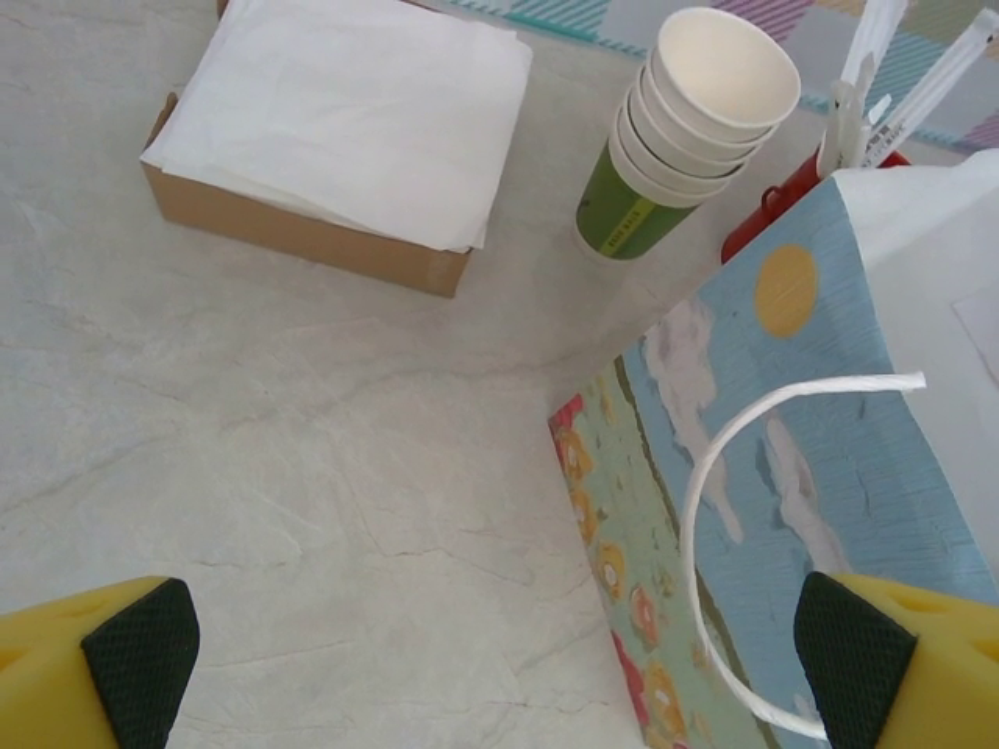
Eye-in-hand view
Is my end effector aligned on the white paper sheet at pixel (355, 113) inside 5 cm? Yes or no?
No
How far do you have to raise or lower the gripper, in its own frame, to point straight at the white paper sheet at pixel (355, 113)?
Move 5.2 cm up.
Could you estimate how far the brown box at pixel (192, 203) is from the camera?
I'd say 38.9 cm.
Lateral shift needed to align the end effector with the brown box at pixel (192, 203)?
Best guess: 19.0 cm to the left.
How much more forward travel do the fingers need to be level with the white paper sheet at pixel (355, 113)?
37.4 cm in the pointing direction.
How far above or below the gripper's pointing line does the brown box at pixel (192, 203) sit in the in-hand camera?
Around 0.1 cm up, I think.
